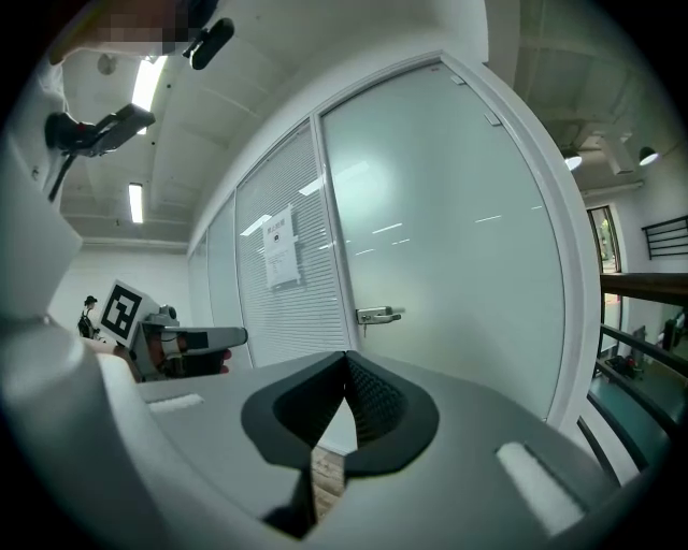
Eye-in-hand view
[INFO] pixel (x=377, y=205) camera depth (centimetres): 70
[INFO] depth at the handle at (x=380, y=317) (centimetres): 68
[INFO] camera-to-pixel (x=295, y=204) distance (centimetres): 92
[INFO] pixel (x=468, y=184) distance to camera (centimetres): 51
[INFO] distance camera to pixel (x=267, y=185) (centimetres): 108
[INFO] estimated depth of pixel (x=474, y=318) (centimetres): 51
